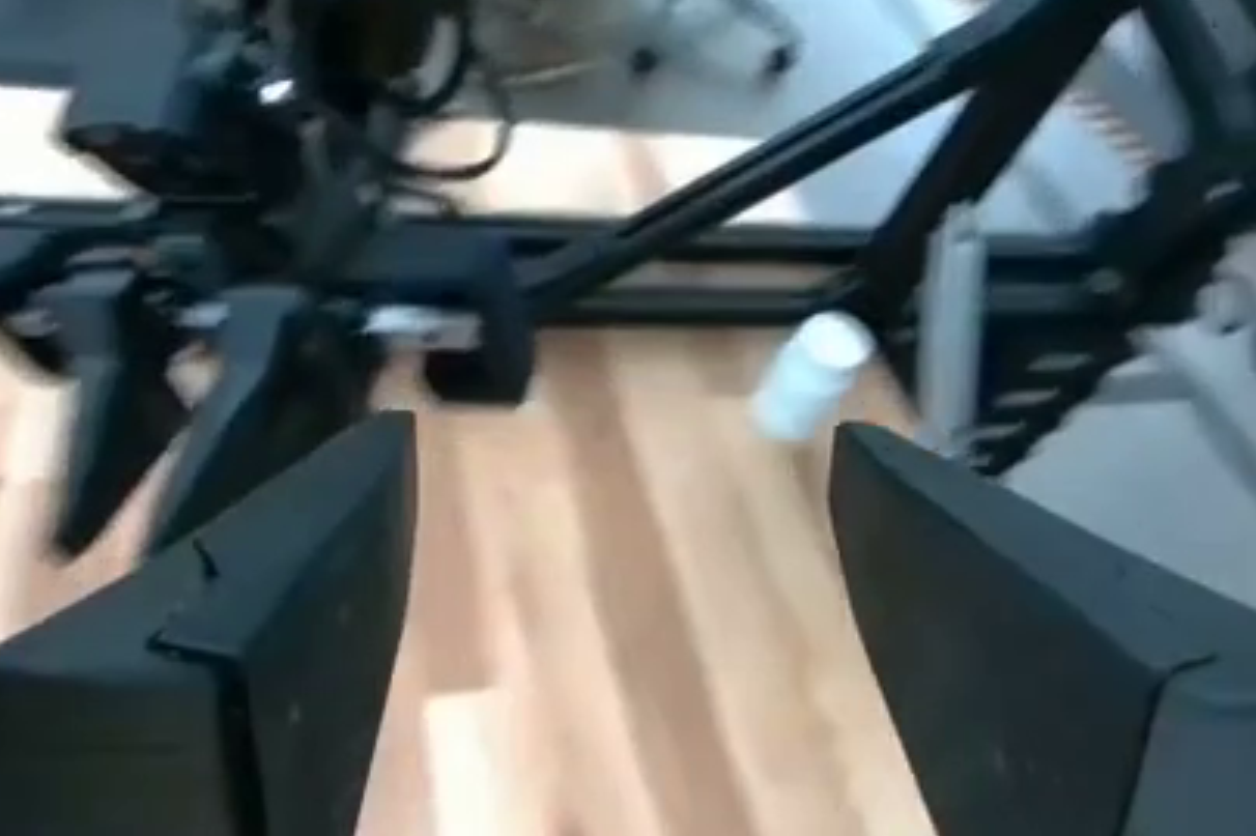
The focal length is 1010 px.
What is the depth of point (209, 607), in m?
0.065
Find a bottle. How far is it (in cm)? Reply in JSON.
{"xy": [828, 349], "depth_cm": 54.1}
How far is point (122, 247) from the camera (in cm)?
31.6
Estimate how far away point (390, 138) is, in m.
0.347
